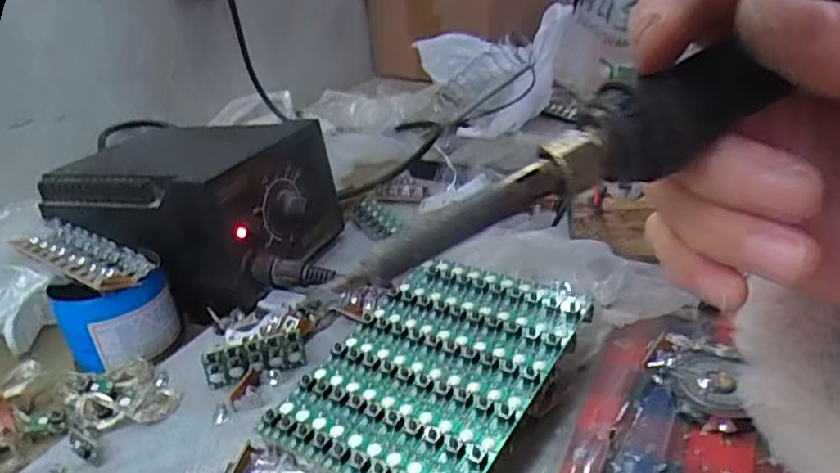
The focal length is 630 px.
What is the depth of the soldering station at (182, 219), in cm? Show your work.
Edge pixels: (40, 211), (341, 211)
True span ≈ 19.1 cm
Span in the image = 341 − 40 = 301 px
Distance from the camera = focal length × true span ÷ span in the image = 630 × 19.1 ÷ 301 = 40.0 cm
